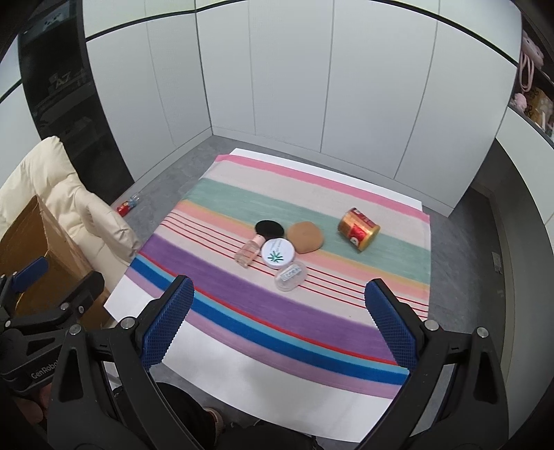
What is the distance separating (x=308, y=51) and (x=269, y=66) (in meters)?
0.25

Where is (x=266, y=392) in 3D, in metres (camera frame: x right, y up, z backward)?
(-0.017, -0.249, -0.230)

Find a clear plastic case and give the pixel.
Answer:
[290, 276]

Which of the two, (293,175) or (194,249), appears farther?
(293,175)

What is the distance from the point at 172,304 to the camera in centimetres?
8.2

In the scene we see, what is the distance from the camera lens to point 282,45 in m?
0.85

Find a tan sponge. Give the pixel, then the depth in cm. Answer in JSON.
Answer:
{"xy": [306, 237], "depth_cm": 38.6}

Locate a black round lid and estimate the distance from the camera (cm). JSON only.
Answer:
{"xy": [268, 227], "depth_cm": 40.0}

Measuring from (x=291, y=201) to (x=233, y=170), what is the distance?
18.3 centimetres

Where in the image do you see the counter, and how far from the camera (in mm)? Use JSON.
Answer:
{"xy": [249, 381], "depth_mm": 240}

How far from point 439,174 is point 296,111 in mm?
885

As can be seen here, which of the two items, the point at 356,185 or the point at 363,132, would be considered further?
the point at 363,132

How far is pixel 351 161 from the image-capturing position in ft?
3.85

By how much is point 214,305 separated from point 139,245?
0.23 meters

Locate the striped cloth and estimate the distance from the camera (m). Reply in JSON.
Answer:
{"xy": [242, 301], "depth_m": 0.323}

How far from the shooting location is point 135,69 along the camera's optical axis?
758mm

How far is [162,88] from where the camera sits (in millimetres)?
987

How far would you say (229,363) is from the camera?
256 millimetres

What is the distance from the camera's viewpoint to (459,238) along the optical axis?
922 millimetres

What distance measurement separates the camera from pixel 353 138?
1.07m

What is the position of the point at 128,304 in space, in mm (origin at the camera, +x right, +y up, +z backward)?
(-277, -161, -303)

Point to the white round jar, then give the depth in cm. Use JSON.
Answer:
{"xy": [278, 254], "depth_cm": 36.2}

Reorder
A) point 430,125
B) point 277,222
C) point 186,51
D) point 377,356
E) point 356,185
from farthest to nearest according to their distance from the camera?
point 186,51
point 430,125
point 356,185
point 277,222
point 377,356
